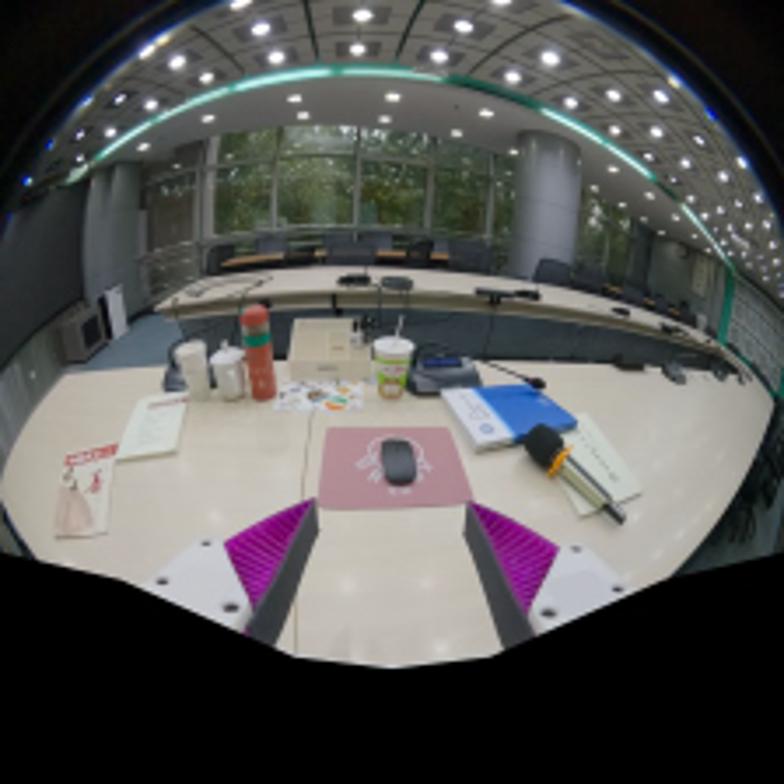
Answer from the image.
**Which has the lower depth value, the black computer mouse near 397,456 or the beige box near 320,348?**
the black computer mouse

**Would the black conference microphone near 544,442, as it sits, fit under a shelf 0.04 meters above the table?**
no

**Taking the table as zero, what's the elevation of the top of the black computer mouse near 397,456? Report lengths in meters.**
about 0.02 meters

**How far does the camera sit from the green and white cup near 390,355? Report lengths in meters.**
about 0.66 meters

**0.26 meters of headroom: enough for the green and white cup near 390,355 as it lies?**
yes

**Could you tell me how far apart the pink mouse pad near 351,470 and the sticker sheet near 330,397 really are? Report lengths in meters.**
about 0.25 meters

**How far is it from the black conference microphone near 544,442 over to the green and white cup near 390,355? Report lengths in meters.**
about 0.37 meters

